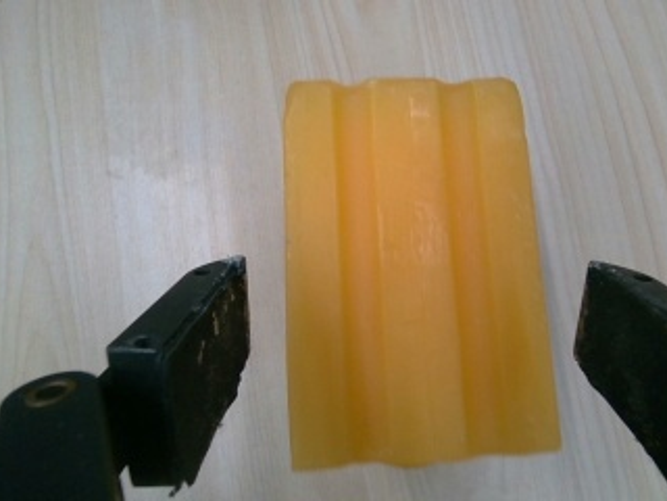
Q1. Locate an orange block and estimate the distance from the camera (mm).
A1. (x=417, y=268), 123 millimeters

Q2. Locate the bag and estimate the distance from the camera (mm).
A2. Not in this picture

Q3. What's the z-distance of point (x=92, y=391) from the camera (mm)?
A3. 65

